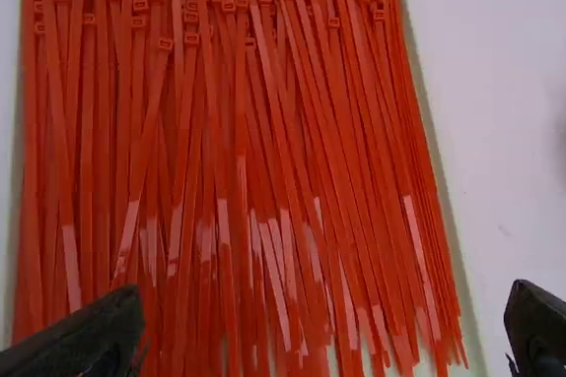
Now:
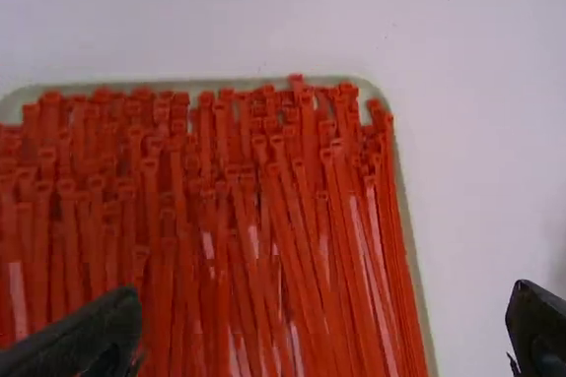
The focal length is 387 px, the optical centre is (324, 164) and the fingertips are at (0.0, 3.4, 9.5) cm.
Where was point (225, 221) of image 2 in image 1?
[243, 32]
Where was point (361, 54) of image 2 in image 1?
out of view
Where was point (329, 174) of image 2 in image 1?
[341, 4]
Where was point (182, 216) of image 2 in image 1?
[205, 22]
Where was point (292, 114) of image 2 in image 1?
out of view
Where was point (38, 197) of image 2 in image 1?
out of view
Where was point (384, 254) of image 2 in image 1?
[395, 88]
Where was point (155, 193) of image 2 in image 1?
out of view
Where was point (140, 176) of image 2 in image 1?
out of view
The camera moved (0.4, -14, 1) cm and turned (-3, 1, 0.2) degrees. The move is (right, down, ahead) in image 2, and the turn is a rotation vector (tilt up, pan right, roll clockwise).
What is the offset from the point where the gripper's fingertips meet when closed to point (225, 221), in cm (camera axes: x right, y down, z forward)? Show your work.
In image 1: (243, 32)
Lens distortion: small
Without the rotation = (243, 32) rotated by (3, -1, -0.2) degrees = (234, 9)
Disparity in y = 9 - 221 = -212 px
Pixels from centre = 9 - 164 = -155 px
Depth = (focal length * move down - pixels from centre * move ahead) / disparity = (387 * (-14) - (-155) * 1) / (-212) = (-5418 - (-155)) / (-212) = -5263 / (-212) = 24.8 cm
Right of the camera = (x - centre x) * depth / focal length = (225 - 324) * 24.8 / 387 = -6.3 cm
Down from the camera = (y - centre y) * depth / focal length = (221 - 164) * 24.8 / 387 = 3.7 cm
Offset = (right, down, depth) - fingertips = (-6.3, 3.7, 24.8) - (0.0, 3.4, 9.5) = (-6.3, 0.3, 15.3) cm
Would closing now pinch that exact spot? no
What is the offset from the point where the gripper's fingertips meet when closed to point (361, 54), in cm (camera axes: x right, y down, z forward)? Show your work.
In image 1: out of view, so can't triangulate
Depth by eye: about 31.3 cm
Right of the camera = (x - centre x) * depth / focal length = (361 - 324) * 31.3 / 387 = 3.0 cm
Down from the camera = (y - centre y) * depth / focal length = (54 - 164) * 31.3 / 387 = -8.9 cm
Offset = (right, down, depth) - fingertips = (3.0, -8.9, 31.3) - (0.0, 3.4, 9.5) = (3.0, -12.3, 21.8) cm
Would closing now pinch that exact spot? no
